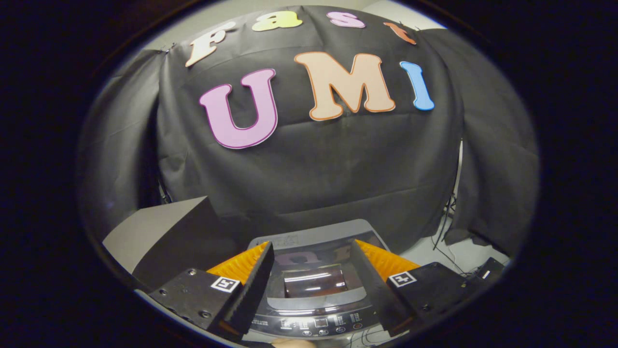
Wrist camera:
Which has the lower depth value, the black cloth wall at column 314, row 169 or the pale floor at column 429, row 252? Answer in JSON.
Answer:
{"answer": "black cloth wall"}
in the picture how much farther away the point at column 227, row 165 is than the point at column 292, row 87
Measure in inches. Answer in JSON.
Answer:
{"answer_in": 3.0}
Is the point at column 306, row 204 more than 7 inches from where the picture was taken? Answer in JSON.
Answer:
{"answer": true}
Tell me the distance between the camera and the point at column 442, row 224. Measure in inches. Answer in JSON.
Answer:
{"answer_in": 21.2}
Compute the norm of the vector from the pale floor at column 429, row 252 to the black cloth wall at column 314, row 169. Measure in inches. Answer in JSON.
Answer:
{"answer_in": 28.1}
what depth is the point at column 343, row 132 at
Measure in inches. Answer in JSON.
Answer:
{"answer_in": 13.2}
